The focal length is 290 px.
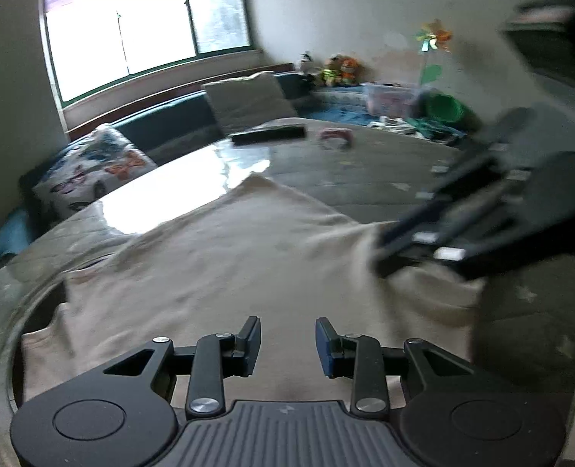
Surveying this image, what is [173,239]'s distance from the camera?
301 mm

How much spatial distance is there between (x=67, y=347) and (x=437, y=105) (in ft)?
6.665

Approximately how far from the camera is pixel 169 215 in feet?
1.179

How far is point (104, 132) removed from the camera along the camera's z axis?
1.323 metres

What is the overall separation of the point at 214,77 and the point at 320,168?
7.992ft

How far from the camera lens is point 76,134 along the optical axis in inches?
61.51

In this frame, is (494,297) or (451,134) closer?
(494,297)

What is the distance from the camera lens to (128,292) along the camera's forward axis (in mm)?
241

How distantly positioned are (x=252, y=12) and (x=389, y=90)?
6.435 ft

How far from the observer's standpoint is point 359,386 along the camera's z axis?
2.57 inches

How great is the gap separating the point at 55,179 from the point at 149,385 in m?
1.620

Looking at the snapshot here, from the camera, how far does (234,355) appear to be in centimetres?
9.9

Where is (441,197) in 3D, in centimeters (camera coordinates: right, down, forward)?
(10.0, -2.5, 16.5)

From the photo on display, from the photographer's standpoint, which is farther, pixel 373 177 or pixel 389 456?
pixel 373 177

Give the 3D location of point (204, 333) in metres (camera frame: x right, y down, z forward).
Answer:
(-0.061, 0.073, 0.194)

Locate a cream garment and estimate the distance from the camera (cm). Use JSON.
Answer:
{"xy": [225, 253], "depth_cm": 26.4}

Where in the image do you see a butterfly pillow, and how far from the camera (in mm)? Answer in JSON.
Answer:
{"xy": [95, 169], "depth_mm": 1225}

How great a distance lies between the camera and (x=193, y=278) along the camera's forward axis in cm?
24.4

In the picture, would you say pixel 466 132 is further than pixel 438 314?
Yes
